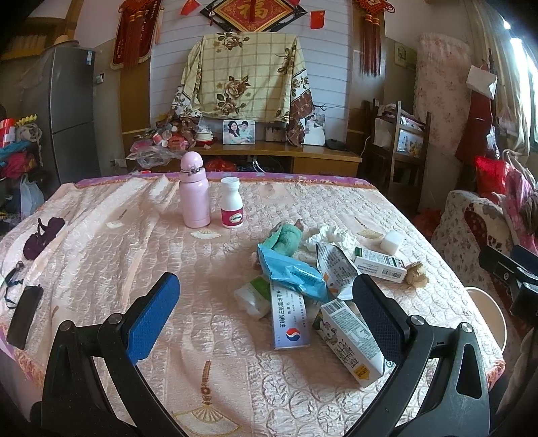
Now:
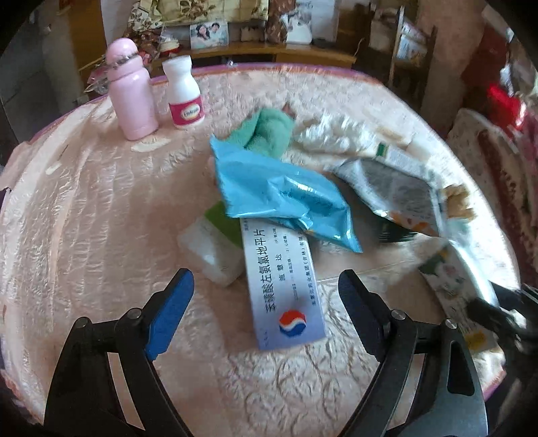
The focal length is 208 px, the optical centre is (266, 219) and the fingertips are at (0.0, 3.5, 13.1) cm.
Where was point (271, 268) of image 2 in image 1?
[284, 307]
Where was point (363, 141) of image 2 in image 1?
[346, 244]
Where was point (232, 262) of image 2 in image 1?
[263, 307]
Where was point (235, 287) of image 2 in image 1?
[263, 321]
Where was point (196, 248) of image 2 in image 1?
[245, 297]
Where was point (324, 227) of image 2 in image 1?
[311, 291]
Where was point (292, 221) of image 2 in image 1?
[295, 286]
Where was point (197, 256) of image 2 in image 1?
[245, 301]
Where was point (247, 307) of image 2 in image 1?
[269, 330]
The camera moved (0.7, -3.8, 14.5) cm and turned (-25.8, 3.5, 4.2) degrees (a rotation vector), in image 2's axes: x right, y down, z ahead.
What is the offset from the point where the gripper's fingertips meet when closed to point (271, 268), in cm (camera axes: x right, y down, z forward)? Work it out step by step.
In image 1: (284, 307)
Lens distortion: too large to triangulate
Depth by eye: about 12.9 cm
Right of the camera = (x - centre x) * depth / focal length = (271 - 266) * 12.9 / 208 = 0.3 cm
Down from the camera = (y - centre y) * depth / focal length = (268 - 219) * 12.9 / 208 = 3.0 cm
Offset = (right, down, depth) - fingertips = (0.3, 3.0, 12.9) - (0.0, 3.5, 13.1) = (0.3, -0.5, -0.2) cm
Between the fingers? yes
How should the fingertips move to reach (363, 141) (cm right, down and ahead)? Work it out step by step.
In image 1: (346, 244)
Lens distortion: too large to triangulate
Depth by eye: about 21.9 cm
Right of the camera: about 11.8 cm
Down from the camera: about -9.5 cm
Offset = (right, down, depth) - fingertips = (11.8, -9.5, 21.9) - (0.0, 3.5, 13.1) = (11.8, -13.0, 8.8) cm
Between the fingers? no
